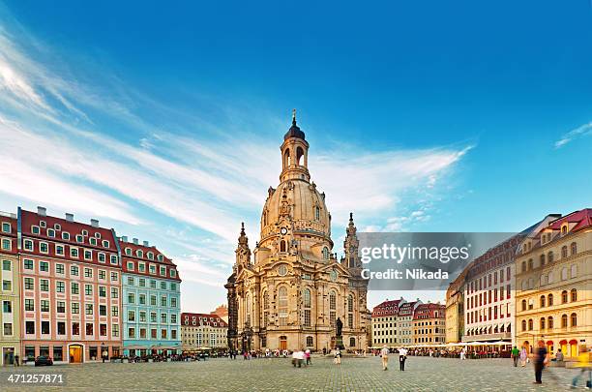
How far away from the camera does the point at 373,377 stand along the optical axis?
29.1m

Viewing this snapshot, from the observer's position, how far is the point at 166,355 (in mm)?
73938

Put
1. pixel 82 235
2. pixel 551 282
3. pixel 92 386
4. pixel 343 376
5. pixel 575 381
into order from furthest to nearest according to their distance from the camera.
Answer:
pixel 82 235 > pixel 551 282 > pixel 343 376 > pixel 92 386 > pixel 575 381

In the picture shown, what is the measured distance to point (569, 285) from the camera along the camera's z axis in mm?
54438

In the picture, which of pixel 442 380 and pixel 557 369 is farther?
pixel 557 369

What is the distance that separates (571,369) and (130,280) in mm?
61361

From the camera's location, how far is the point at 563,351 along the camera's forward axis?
181 feet

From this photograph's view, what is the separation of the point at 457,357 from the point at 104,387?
60866mm

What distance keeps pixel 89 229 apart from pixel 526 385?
66.8 m

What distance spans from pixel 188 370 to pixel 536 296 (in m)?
44.4

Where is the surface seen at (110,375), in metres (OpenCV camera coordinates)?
(-12.85, 12.42, 35.00)

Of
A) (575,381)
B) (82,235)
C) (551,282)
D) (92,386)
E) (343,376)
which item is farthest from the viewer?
(82,235)

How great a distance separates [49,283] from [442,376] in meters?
55.2

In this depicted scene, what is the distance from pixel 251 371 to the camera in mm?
38406

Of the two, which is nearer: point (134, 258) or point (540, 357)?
point (540, 357)

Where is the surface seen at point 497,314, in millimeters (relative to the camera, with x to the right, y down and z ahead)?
(29809, 17442, 74562)

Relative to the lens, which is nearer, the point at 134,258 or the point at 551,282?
the point at 551,282

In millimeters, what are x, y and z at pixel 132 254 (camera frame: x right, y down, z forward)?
(-25675, 9089, 79000)

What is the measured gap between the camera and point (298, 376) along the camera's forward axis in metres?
30.5

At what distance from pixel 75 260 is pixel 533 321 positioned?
61023 mm

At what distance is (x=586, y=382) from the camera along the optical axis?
20.9 metres

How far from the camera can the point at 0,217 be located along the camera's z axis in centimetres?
6328

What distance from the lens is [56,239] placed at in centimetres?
6850
